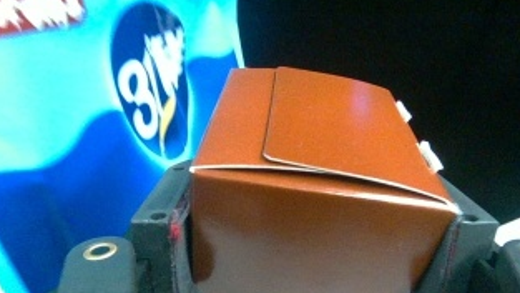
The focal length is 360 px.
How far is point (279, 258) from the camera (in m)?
0.082
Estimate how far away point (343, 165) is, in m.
0.079
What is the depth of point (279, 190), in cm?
7.3
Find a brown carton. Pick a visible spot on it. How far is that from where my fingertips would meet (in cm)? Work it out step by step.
Where the fingertips would meet: at (293, 199), depth ≈ 11.4 cm
Brown carton: at (324, 210), depth ≈ 7.5 cm
Ahead = object depth - fingertip depth = 7.5 - 11.4 = -3.9 cm
Right of the fingertips ≈ 0.3 cm
Down from the fingertips ≈ 0.0 cm
Distance = sqrt(ahead^2 + right^2 + down^2) = sqrt((-3.9)^2 + 0.3^2 + 0.0^2) = 3.9 cm
